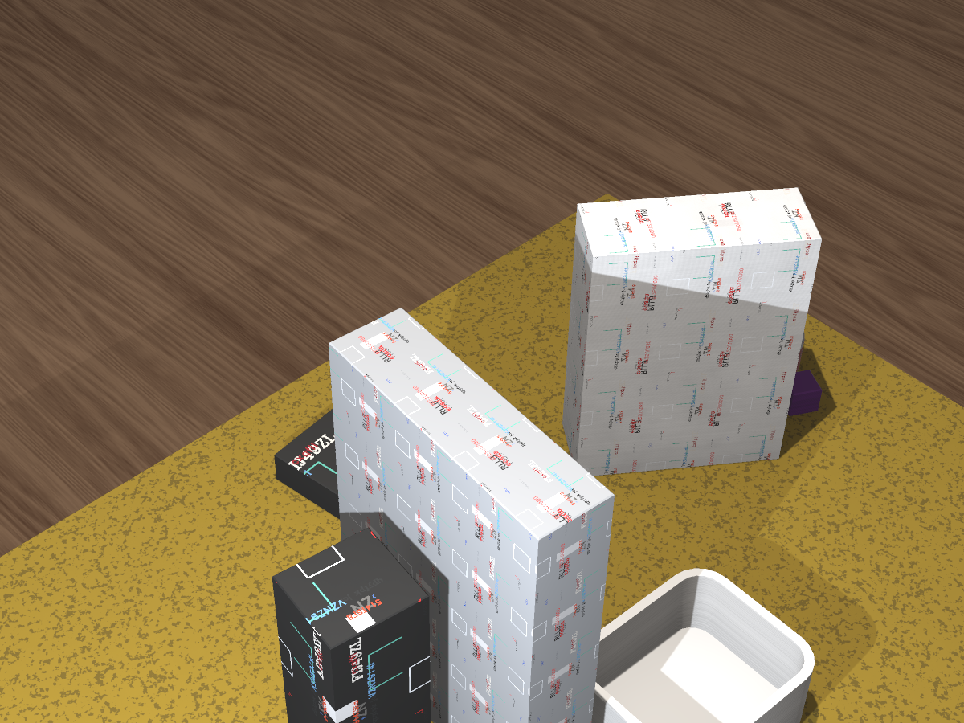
Q1. Tell me how far into the scene the box at (474, 524) sits, measured from the camera. (Unit: millimetres) No need to be exact. Reply in plain English.
A1. About 931 mm from the camera.

Q2. Verify: the cube at (804, 394) has smaller depth from the camera than point (418, 647).
A2. no

Q3. Which sits in front relative to the camera, point (600, 375) or point (760, 720)? Reply in plain English.
A3. The nearer one is point (760, 720).

Q4. Depth to point (323, 675), please. (Unit: millimetres) No need to be exact. Reply in plain English.
A4. It's roughly 962 mm from the lens.

Q5. what depth is point (370, 681) at
(Unit: millimetres) No need to be exact. Reply in plain English.
A5. It's roughly 976 mm from the lens.

Q6. Compute the depth of point (708, 63) in camera coordinates. (Unit: millimetres) No need to be exact. Reply in plain English.
A6. Around 3293 mm.

